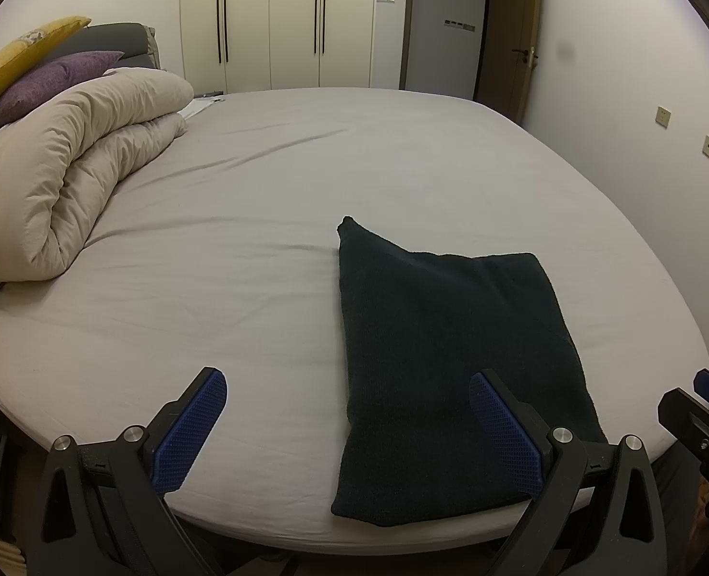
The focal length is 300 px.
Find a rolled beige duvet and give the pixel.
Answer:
(63, 178)

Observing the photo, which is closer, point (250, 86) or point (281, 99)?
point (281, 99)

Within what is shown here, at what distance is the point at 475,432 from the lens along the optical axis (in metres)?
0.177

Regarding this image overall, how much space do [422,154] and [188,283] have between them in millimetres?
502

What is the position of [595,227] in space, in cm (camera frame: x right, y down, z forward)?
(46.4, -11.5, 42.4)

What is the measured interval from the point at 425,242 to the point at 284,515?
31.2cm

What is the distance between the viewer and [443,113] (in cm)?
91.5

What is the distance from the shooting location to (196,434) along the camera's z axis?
7.8cm

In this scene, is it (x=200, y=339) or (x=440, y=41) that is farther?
(x=440, y=41)

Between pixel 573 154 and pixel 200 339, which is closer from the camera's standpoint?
pixel 200 339

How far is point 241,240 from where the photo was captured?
1.119 ft

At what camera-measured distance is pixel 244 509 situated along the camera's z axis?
14.5cm

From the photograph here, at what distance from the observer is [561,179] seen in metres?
0.576

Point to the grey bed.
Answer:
(308,178)

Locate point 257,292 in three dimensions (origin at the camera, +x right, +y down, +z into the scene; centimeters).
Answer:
(-9.6, 0.4, 28.4)

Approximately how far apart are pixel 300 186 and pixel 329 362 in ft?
0.998

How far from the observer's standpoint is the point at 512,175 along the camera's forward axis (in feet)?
1.762

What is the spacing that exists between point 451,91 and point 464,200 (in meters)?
3.254

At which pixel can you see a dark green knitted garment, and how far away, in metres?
(448, 356), 0.223 metres

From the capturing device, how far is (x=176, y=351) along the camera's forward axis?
0.229 metres
